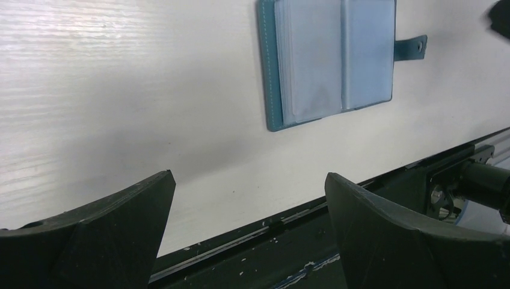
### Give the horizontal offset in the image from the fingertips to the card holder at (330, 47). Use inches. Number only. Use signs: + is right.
+2.6

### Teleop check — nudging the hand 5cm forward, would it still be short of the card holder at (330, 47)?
yes

